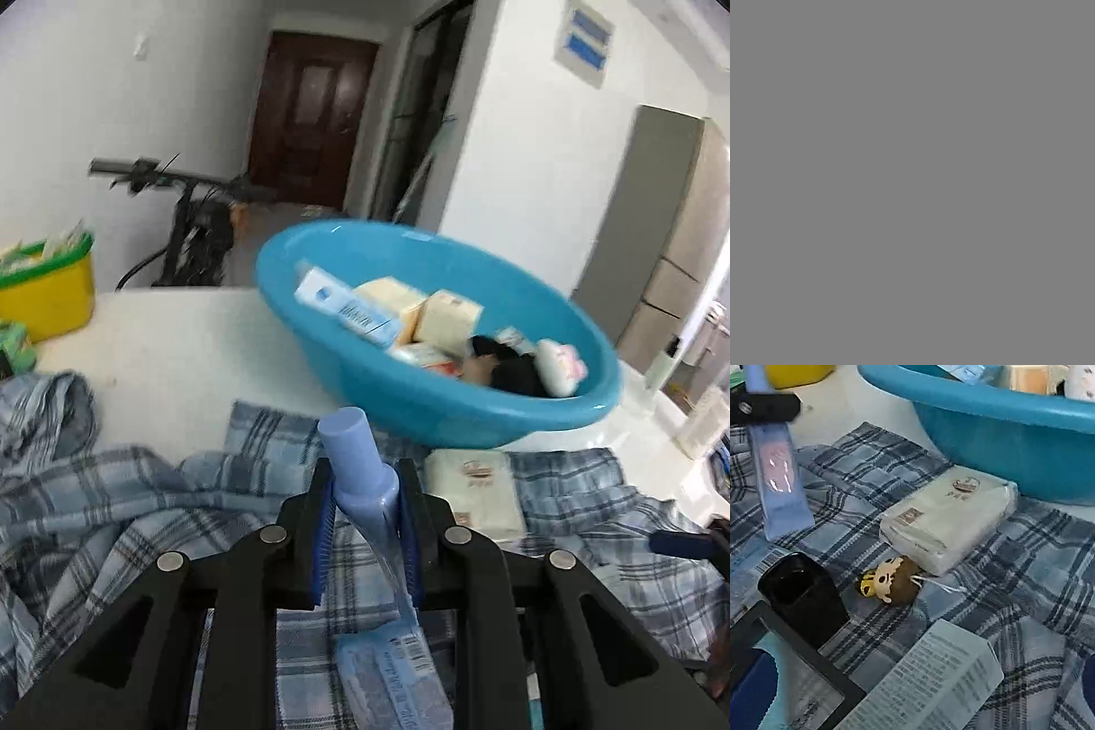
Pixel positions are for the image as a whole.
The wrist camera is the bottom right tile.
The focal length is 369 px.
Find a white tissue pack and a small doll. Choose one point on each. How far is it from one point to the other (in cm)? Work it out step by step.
White tissue pack: pixel (948, 517), depth: about 21.5 cm
Small doll: pixel (893, 580), depth: about 18.9 cm
Offset in the image plane: about 4.6 cm
Depth offset = 21.5 - 18.9 = 2.6 cm
Total distance = sqrt(offset in the image plane^2 + depth offset^2) = sqrt(4.6^2 + 2.6^2) = 5.3 cm
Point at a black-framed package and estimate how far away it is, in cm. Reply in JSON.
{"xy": [785, 709], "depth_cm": 15.0}
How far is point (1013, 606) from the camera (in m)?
0.19
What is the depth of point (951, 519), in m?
0.21
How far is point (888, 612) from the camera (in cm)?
19.7
